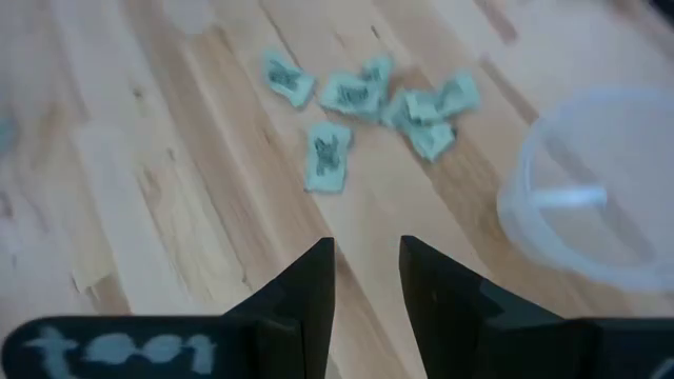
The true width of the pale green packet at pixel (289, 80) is 2.9 centimetres.
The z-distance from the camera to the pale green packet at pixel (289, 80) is 30.8 centimetres.
